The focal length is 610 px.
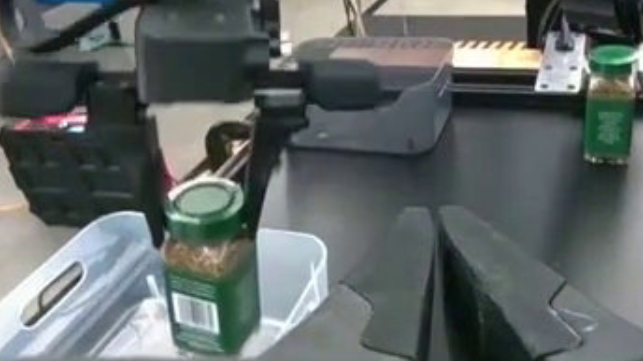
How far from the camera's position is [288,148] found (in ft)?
2.29

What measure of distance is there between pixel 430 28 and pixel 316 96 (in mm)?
3213

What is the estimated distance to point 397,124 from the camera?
617mm

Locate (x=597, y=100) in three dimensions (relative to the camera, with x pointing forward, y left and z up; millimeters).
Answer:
(531, -254, 73)

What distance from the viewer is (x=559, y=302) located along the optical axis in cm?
6.8

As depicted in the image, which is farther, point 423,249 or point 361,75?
point 361,75

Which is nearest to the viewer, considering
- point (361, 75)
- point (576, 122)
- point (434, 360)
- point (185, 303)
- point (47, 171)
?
point (361, 75)

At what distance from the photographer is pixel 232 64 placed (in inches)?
10.34

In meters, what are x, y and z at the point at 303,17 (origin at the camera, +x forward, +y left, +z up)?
(3.913, 0.111, 1.065)

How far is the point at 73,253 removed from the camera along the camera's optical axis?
464 millimetres

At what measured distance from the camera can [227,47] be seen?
0.26 m

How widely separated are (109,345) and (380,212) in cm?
24.7

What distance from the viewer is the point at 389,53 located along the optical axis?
0.72 m

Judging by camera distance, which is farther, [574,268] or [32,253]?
[32,253]

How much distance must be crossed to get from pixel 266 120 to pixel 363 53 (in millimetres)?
436

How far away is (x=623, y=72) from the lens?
51.1 cm

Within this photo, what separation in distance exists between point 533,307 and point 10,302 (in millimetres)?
424

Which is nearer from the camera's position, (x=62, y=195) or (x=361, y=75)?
(x=361, y=75)

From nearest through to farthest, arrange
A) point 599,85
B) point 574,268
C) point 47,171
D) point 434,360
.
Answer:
point 434,360 < point 574,268 < point 599,85 < point 47,171

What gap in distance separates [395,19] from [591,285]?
3282 millimetres

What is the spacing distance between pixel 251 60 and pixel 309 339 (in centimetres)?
21.4

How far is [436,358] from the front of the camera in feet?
1.36

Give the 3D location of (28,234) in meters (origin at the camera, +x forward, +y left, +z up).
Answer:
(2.287, 1.037, -0.187)
